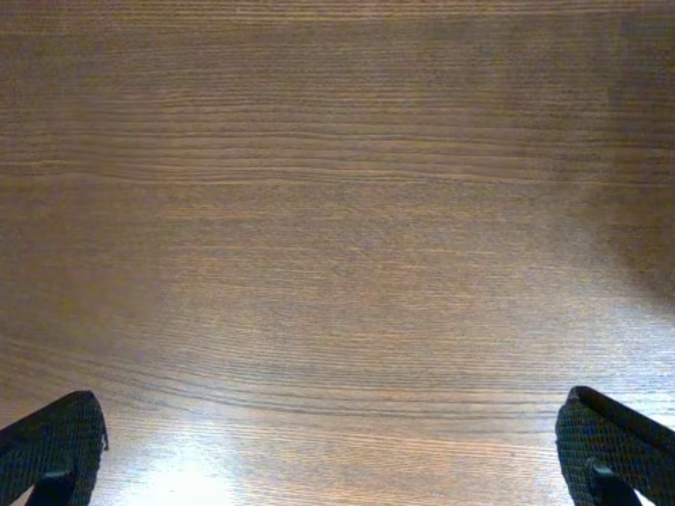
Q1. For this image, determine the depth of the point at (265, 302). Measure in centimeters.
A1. 32.2 cm

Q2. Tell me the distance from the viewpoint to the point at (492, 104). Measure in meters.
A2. 0.290 m

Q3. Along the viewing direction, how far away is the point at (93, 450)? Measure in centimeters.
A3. 9.1 cm

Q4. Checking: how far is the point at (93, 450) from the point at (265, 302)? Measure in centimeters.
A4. 23.2 cm

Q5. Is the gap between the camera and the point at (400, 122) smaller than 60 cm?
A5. yep

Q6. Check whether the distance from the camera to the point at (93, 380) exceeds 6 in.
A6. yep

